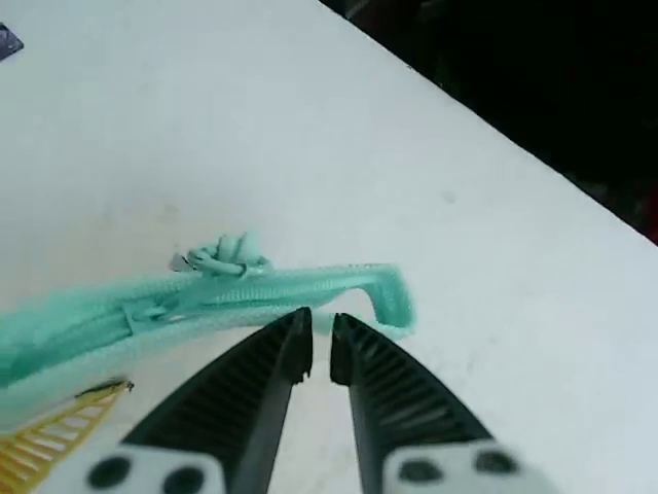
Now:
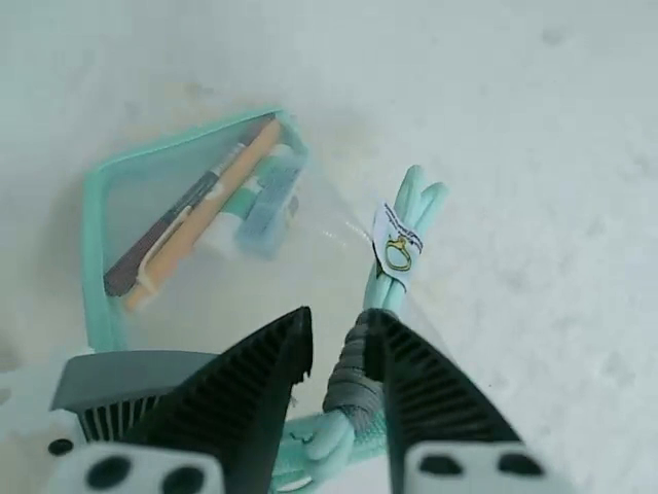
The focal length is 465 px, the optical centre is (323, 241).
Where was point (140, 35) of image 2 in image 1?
[103, 176]
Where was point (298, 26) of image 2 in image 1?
[235, 180]
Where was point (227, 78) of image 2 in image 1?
[173, 213]
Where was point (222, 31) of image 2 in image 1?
[173, 179]
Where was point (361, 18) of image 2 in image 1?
[284, 178]
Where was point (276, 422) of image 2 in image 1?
on the gripper
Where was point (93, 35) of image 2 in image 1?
[61, 173]
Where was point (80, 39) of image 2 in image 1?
[49, 175]
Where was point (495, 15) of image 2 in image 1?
[381, 184]
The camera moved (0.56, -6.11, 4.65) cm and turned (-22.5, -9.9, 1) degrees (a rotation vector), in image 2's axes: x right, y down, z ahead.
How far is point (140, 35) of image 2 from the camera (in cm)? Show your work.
Match in image 1: (103, 176)
Lens distortion: small
Without the rotation = (103, 176) rotated by (22.5, 9.9, -1) degrees = (170, -17)
Parallax in y = -17 - 35 = -52 px
Pixels from centre = -17 - 241 = -258 px
Depth = (focal length * move down - pixels from centre * move ahead) / parallax = (465 * (-6.11) - (-258) * 4.65) / (-52) = (-2841.15 - (-1199.7)) / (-52) = -1641.45 / (-52) = 31.6 cm
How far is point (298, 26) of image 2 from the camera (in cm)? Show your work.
Match in image 1: (235, 180)
Lens distortion: small
Without the rotation = (235, 180) rotated by (22.5, 9.9, -1) degrees = (308, -23)
Parallax in y = -23 - 26 = -49 px
Pixels from centre = -23 - 241 = -264 px
Depth = (focal length * move down - pixels from centre * move ahead) / parallax = (465 * (-6.11) - (-264) * 4.65) / (-49) = (-2841.15 - (-1227.6)) / (-49) = -1613.55 / (-49) = 32.9 cm
